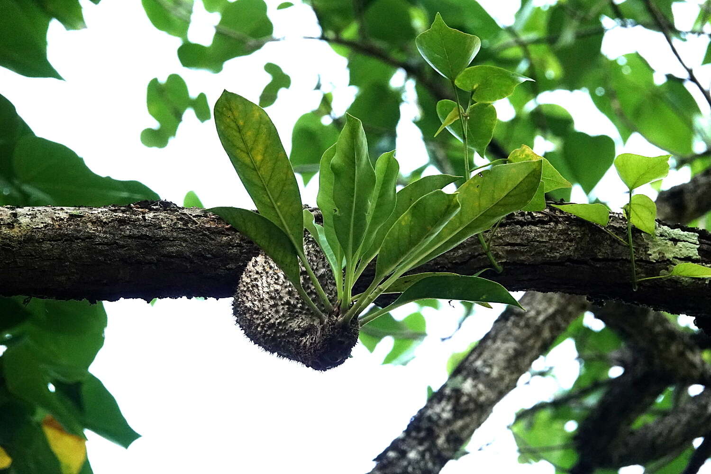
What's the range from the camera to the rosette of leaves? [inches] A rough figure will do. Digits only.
24
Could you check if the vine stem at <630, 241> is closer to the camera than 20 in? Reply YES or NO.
NO
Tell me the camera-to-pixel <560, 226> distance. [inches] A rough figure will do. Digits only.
30
